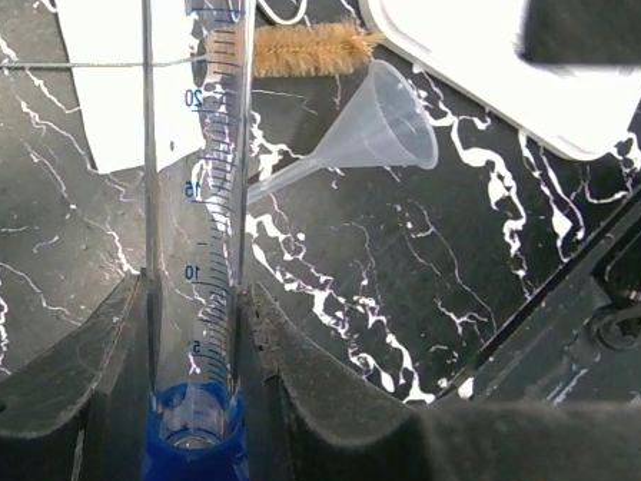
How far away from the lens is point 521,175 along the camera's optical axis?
0.43m

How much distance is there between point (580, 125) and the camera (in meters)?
0.43

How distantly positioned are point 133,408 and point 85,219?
20.9cm

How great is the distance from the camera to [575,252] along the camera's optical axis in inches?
18.30

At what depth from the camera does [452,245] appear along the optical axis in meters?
0.41

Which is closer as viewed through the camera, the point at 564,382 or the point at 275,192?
the point at 275,192

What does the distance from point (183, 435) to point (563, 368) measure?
0.40m

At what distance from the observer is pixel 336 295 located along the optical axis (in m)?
0.37

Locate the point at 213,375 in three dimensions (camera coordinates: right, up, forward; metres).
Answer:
(-0.022, -0.028, 0.126)

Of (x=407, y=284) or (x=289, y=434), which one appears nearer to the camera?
(x=289, y=434)

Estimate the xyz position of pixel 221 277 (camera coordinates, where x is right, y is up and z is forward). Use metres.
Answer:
(-0.020, -0.007, 0.123)

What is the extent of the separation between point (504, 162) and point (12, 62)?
0.30 metres

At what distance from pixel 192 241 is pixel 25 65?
7.87 inches

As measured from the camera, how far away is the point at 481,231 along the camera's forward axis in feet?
1.37

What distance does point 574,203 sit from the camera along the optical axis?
456mm

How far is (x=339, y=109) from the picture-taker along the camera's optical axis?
35.5cm

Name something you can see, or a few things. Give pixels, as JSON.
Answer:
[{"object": "blue-capped clear tube", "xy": [198, 146]}]
